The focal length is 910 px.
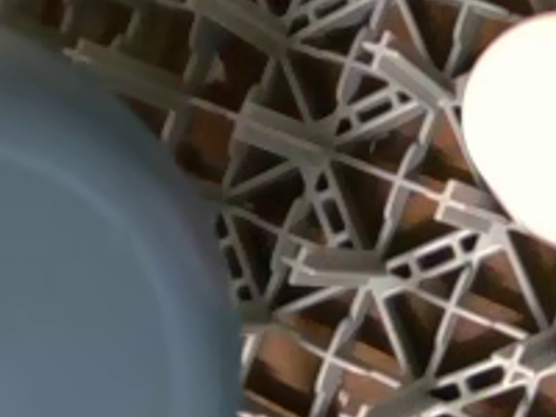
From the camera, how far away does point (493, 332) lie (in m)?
0.346

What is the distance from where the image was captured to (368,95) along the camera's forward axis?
373 mm

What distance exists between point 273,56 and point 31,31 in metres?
0.133

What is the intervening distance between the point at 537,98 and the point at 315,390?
0.176 metres

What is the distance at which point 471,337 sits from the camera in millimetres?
349

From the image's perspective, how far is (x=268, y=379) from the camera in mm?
391

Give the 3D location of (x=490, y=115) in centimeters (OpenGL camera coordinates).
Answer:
(6.2, 2.7, -25.9)

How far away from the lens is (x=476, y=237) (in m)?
0.349

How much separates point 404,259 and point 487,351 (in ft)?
0.156

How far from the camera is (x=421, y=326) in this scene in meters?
0.359

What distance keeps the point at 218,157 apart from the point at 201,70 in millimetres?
41

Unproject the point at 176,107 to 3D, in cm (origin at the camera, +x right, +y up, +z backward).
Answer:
(-4.6, 4.6, -40.8)

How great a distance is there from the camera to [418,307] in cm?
35.9

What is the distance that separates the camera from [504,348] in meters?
0.339

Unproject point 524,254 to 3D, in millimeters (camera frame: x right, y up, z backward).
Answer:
(94, -17, -342)

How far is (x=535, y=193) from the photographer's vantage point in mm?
259
